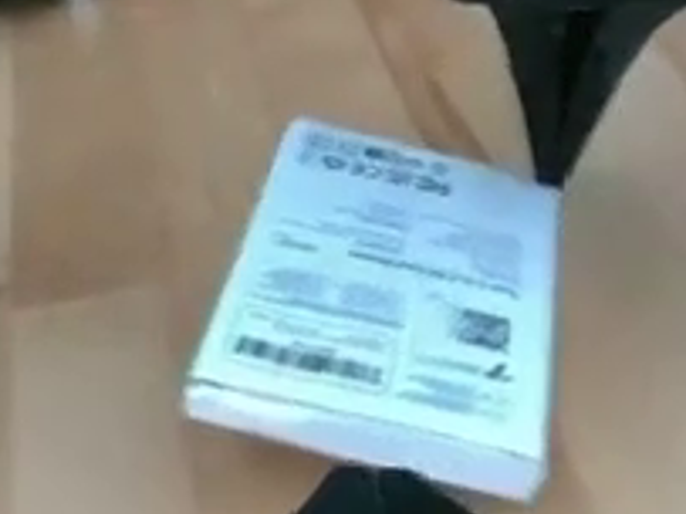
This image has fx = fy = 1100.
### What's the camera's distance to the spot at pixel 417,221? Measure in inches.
About 12.0 in.

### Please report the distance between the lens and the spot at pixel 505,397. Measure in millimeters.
Somewhere near 264 mm.

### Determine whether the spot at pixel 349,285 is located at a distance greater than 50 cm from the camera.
no

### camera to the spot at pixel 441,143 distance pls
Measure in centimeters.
Estimated at 37.7 cm.

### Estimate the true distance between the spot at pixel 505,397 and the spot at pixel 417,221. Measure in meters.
Best guess: 0.063 m.

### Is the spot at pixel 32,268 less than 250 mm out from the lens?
no

